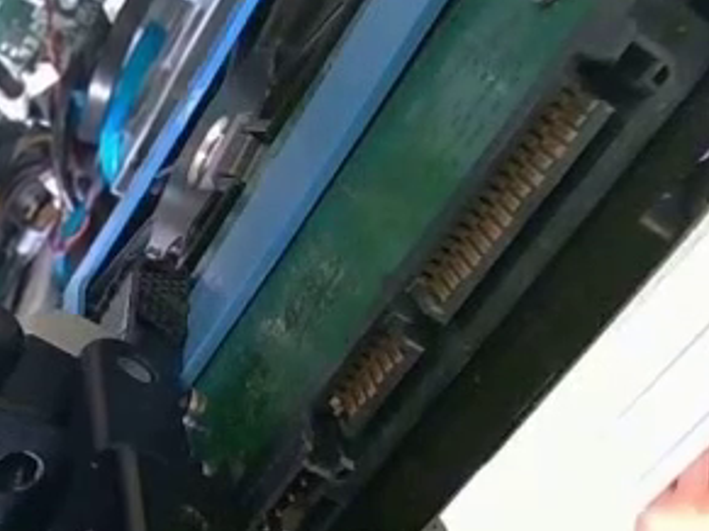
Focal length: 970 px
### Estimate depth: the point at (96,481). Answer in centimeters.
The camera is 9 centimeters from the point at (96,481).

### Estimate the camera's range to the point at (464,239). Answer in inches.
Approximately 4 inches.

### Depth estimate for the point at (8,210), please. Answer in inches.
14 inches or so.

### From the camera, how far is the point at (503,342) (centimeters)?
About 10 centimeters from the camera.

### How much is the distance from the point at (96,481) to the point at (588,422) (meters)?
roughly 0.47 meters

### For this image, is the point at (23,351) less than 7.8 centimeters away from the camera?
no

